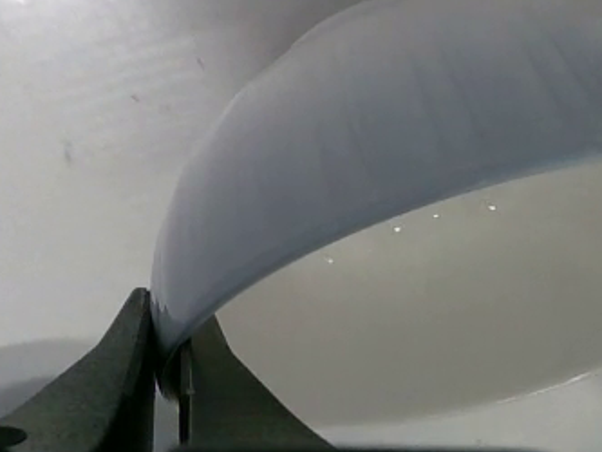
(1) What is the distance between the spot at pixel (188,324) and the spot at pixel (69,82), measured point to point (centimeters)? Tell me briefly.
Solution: Best guess: 10.3 cm.
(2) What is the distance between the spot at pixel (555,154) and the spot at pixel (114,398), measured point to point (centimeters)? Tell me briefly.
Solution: Best guess: 6.3 cm.
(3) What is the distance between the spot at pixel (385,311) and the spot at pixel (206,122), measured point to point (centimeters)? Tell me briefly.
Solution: Best guess: 7.2 cm.
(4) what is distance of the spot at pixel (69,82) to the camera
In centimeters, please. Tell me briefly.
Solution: 18.4 cm from the camera.
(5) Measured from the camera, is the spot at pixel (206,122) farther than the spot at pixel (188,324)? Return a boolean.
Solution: true
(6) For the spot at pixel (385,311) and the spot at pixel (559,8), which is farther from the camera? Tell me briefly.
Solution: The spot at pixel (385,311).
